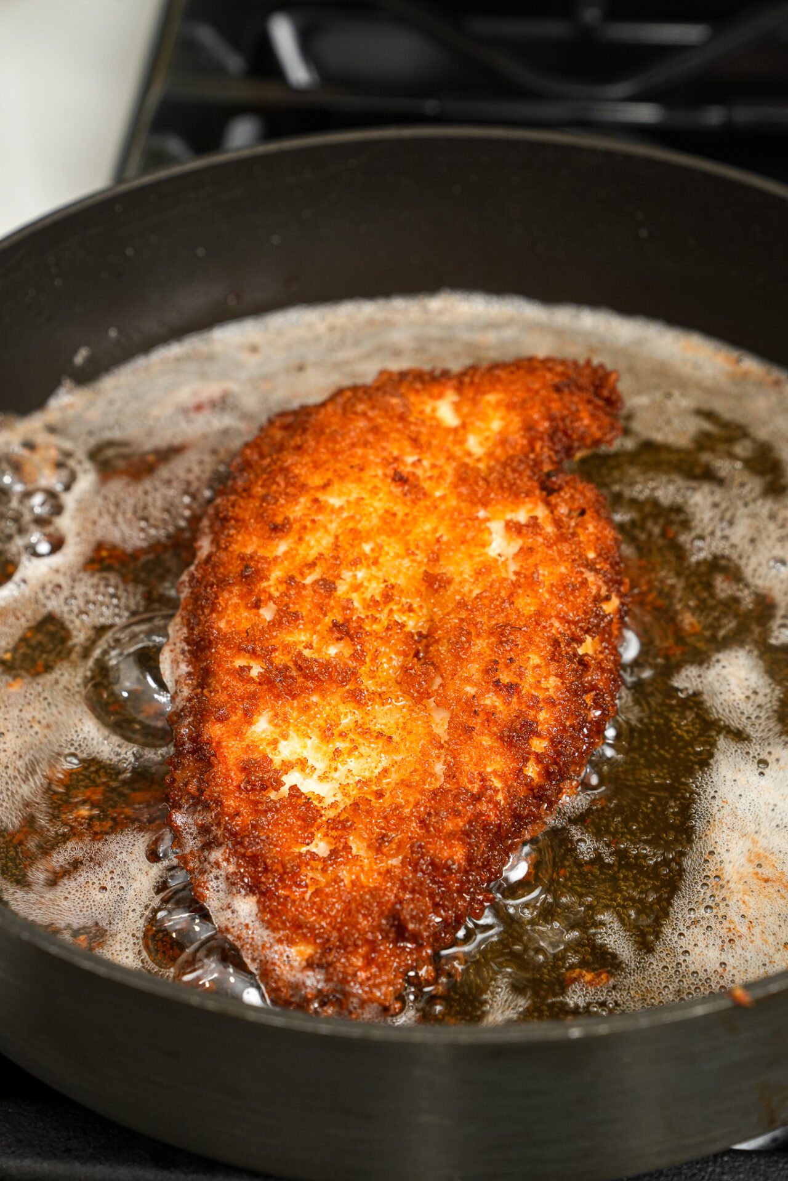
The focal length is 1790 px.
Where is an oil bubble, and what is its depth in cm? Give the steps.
Pixel: (131, 681)
Endpoints: (130, 620), (133, 742)
Apparent size = sqrt((133 - 130)**2 + (742 - 620)**2) = 122 px
Physical size ~ 3.0 cm
Distance from the camera = focal length * physical size / apparent size = 1790 * 3.0 / 122 = 44.0 cm
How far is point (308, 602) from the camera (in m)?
0.429
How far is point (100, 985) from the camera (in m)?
0.333
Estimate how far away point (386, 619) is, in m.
0.429
